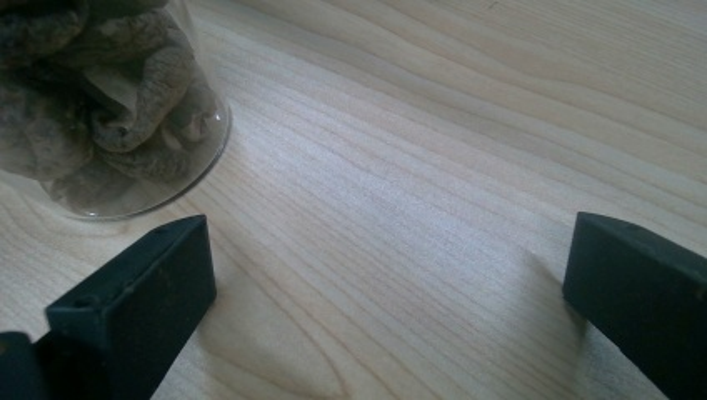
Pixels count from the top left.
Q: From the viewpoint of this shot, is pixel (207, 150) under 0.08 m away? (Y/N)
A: N
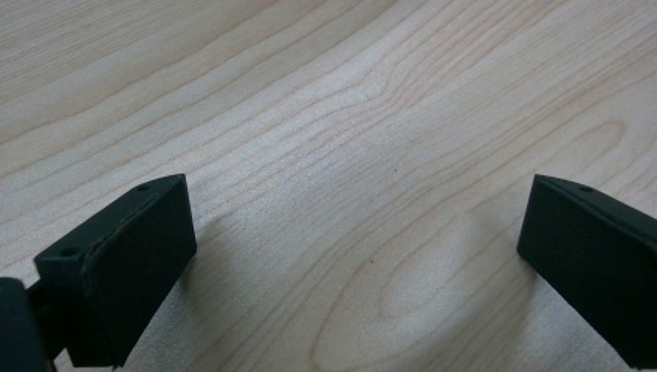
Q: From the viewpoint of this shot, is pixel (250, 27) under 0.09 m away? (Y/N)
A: N
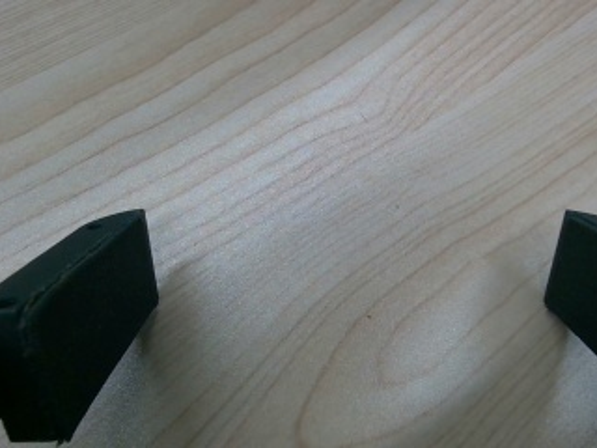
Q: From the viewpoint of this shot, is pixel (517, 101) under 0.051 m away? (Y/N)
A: N
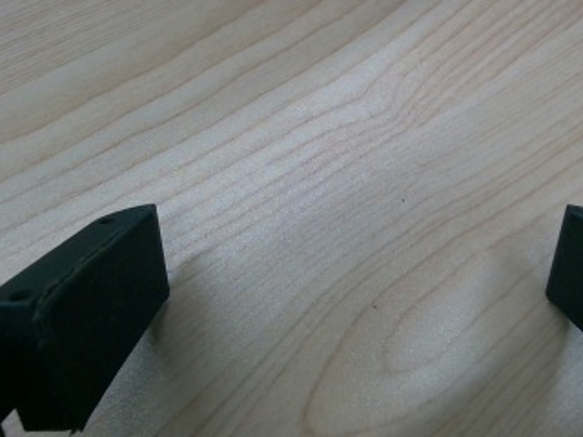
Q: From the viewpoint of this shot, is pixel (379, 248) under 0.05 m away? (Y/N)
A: N
